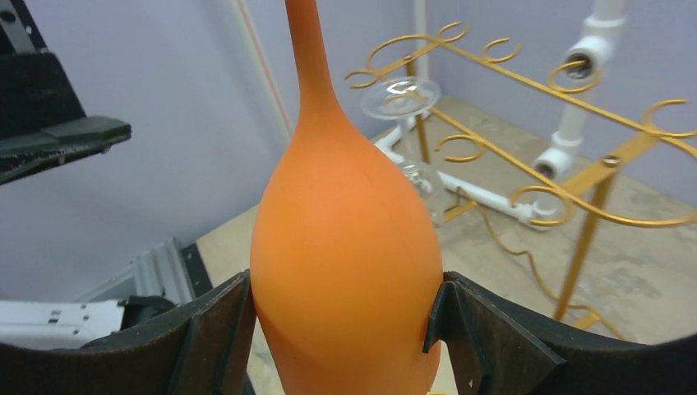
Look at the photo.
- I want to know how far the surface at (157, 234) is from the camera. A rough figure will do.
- 0.72 m
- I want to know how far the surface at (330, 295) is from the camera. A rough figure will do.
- 0.11 m
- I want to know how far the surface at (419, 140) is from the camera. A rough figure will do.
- 0.46 m
